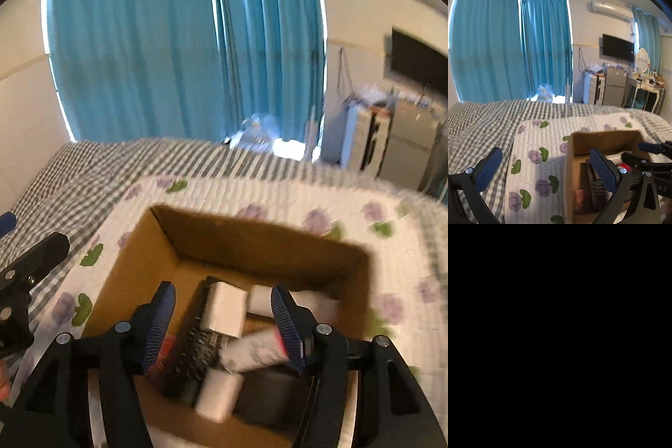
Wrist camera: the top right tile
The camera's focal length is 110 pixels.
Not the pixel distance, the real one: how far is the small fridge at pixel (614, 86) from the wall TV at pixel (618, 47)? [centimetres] 80.9
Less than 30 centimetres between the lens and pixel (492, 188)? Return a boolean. true
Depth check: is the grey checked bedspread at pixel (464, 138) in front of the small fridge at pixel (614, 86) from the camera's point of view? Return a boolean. true
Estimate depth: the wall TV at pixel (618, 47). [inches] 59.9
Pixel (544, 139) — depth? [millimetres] 336
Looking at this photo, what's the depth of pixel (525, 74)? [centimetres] 190.6
